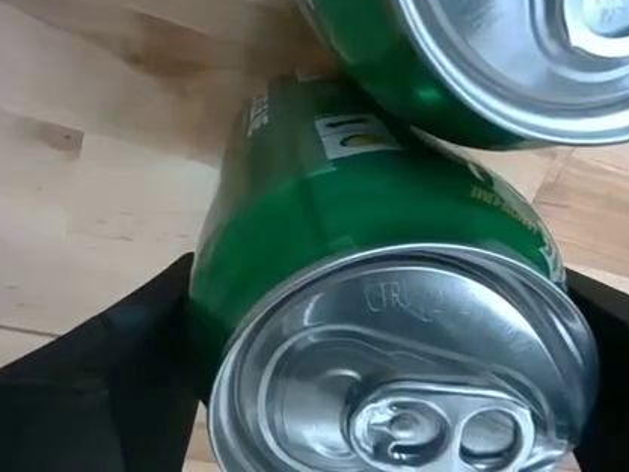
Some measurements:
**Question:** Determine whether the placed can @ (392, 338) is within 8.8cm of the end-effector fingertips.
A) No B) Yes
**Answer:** B)

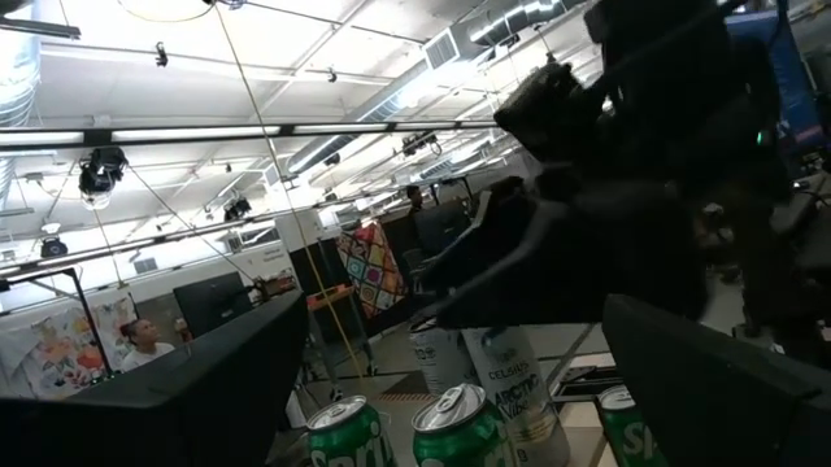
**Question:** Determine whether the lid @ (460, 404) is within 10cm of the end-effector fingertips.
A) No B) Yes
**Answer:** A)

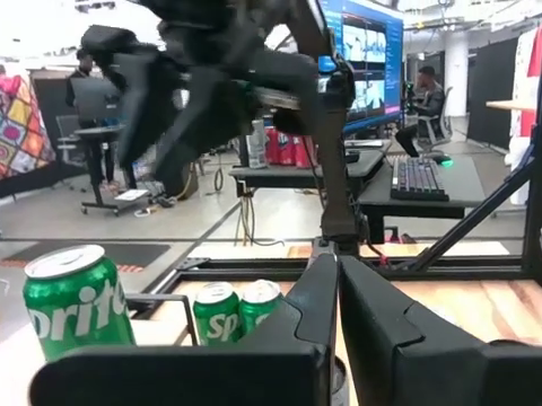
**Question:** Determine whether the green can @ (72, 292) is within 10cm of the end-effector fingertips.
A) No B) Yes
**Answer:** A)

